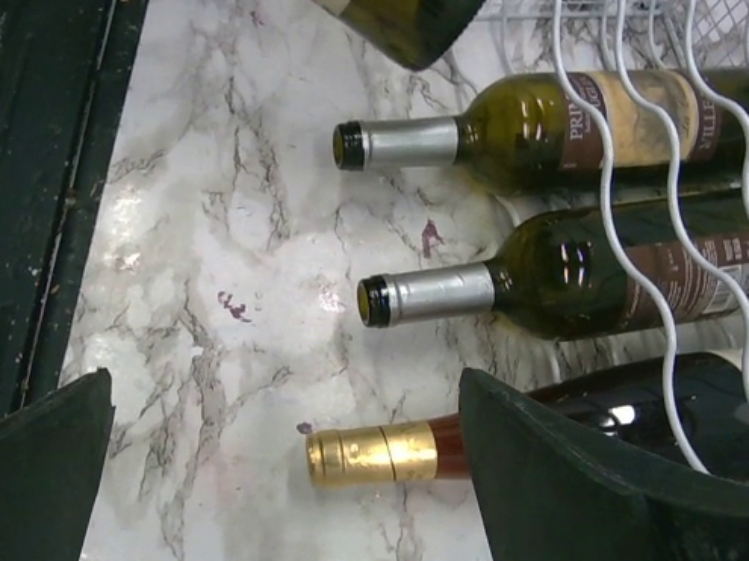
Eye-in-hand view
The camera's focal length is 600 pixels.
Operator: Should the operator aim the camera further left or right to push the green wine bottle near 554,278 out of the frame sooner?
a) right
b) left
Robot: b
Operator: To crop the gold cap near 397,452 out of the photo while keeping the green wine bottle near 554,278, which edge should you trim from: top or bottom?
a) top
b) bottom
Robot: b
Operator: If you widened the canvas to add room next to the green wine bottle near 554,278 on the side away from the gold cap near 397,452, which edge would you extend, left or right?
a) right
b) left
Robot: a
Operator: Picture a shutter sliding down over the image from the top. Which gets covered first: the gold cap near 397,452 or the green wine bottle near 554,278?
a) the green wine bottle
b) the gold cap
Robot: a
